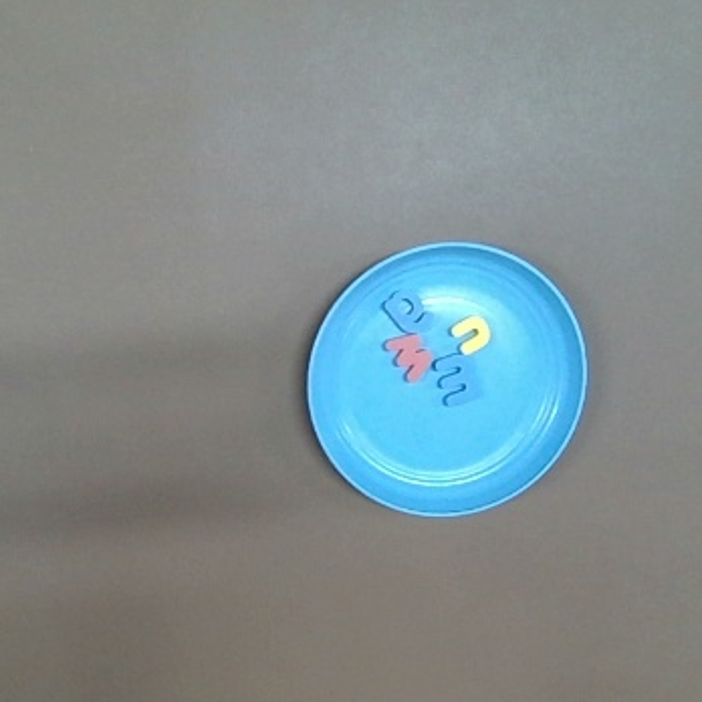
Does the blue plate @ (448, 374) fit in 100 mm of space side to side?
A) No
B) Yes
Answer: A
